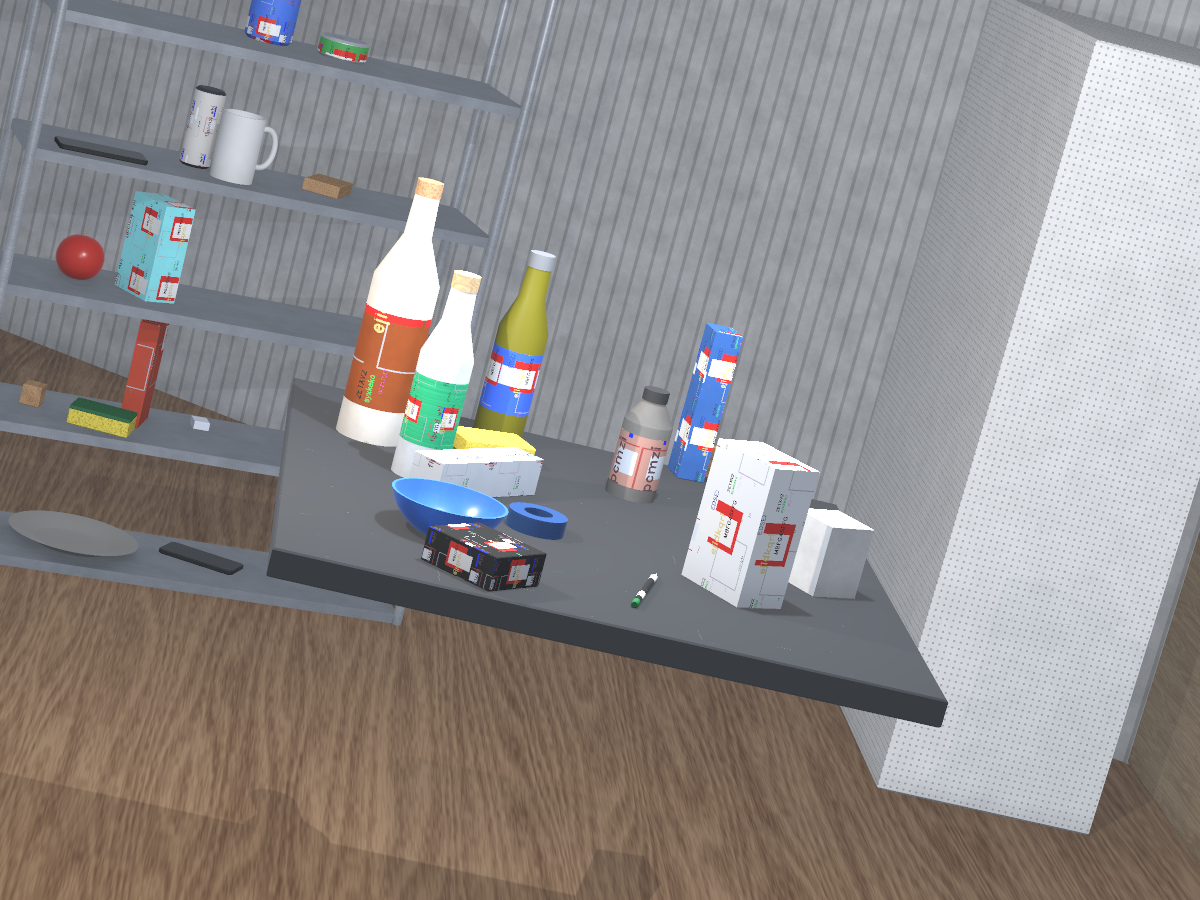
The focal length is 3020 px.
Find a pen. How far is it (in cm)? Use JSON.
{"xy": [644, 590], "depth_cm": 307.2}
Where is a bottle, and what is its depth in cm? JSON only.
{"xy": [440, 378], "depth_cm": 327.0}
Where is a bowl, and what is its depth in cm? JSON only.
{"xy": [444, 504], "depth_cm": 315.8}
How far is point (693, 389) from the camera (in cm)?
363.6
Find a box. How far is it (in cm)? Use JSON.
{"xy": [481, 469], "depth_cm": 327.9}
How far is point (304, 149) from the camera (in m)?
6.321
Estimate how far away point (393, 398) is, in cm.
339.9
